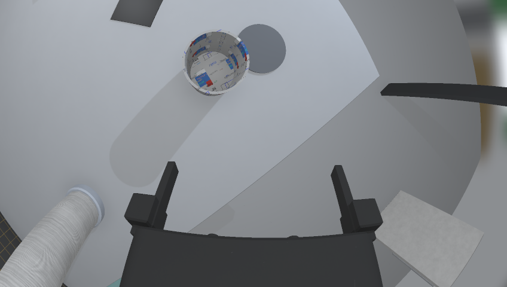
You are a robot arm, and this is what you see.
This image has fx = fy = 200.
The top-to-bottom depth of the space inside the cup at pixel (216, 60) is 9.6 cm.
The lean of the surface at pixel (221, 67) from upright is 90°.
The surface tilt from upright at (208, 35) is 1°.
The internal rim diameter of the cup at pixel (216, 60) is 7.2 cm.
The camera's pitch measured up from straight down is 18°.
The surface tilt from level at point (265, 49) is 0°.
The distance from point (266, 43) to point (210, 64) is 10.4 cm.
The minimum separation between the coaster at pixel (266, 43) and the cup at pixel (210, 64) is 1.2 cm.
